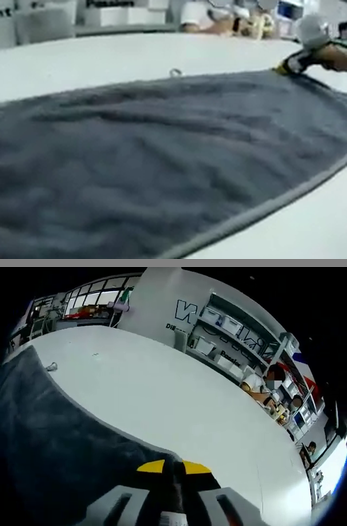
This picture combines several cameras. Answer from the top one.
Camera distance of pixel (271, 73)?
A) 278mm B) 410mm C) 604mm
C) 604mm
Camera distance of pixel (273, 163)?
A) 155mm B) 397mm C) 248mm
C) 248mm
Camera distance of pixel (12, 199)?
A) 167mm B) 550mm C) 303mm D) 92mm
A) 167mm
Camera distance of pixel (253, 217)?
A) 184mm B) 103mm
A) 184mm
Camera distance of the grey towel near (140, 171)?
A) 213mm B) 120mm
A) 213mm
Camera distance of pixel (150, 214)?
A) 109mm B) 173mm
B) 173mm
